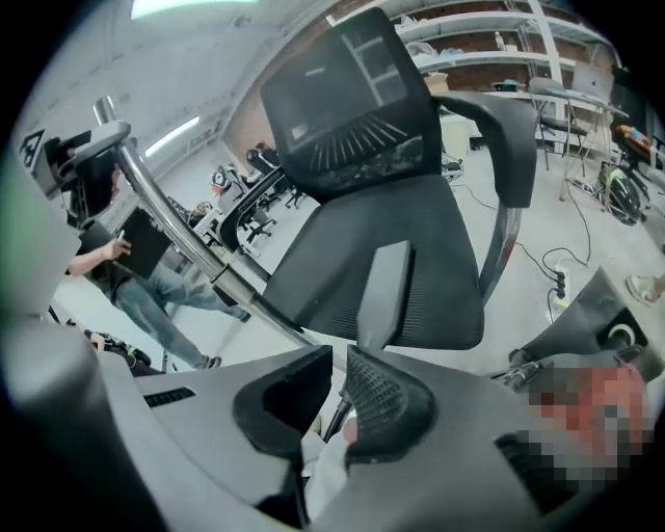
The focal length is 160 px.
the spot at (257, 191) further than 20 cm from cam -> yes
What's farther from the viewpoint: the spot at (460, 188) or the spot at (352, 289)? -> the spot at (460, 188)
How far back from the lens is the spot at (253, 144) in cm? -> approximately 339.9 cm
Tell me how far into the scene the spot at (230, 168) sits, measured from the camera. Answer in cm. -> approximately 179.3 cm
